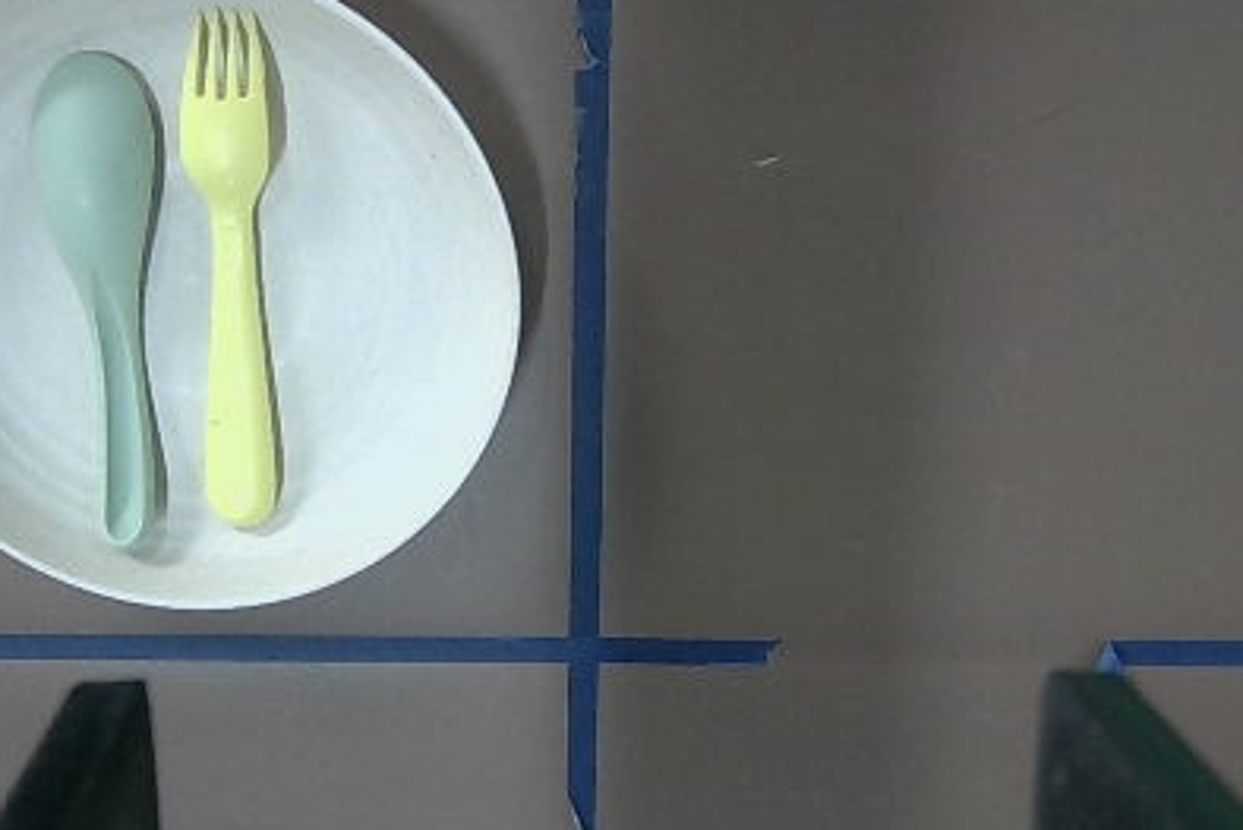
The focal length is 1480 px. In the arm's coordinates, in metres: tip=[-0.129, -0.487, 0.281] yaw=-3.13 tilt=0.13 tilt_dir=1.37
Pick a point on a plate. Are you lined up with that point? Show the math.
Plate: at (386, 244)
Spot straight below the gripper: (573, 159)
Error right in the image ≈ -0.056 m
Error up in the image ≈ -0.025 m
Image right, in the arm's axes = (cos(yaw), sin(yaw)) = (cos(-3.13), sin(-3.13)) = (-1.000, -0.012)
Image up, in the arm's axes = (-sin(yaw), cos(yaw)) = (0.012, -1.000)
Move = error right × image right + error up × image up = -0.056 × (-1.000, -0.012) + (-0.025) × (0.012, -1.000) = (0.056, 0.026) m
New position = tip + move = (-0.129, -0.487) + (0.056, 0.026) = (-0.073, -0.461) m
Length of the move = √(0.056² + 0.026²) = 0.062 m
Lined up (within 0.02 m)? 0.062 ≥ 0.02, so no
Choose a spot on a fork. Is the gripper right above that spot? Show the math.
Fork: at (225, 89)
Spot straight below the gripper: (573, 159)
Error right in the image ≈ -0.099 m
Error up in the image ≈ 0.023 m
Image right, in the arm's axes = (cos(yaw), sin(yaw)) = (cos(-3.13), sin(-3.13)) = (-1.000, -0.012)
Image up, in the arm's axes = (-sin(yaw), cos(yaw)) = (0.012, -1.000)
Move = error right × image right + error up × image up = -0.099 × (-1.000, -0.012) + 0.023 × (0.012, -1.000) = (0.099, -0.022) m
New position = tip + move = (-0.129, -0.487) + (0.099, -0.022) = (-0.030, -0.509) m
Length of the move = √(0.099² + (-0.022)²) = 0.101 m
Lined up (within 0.02 m)? 0.101 ≥ 0.02, so no
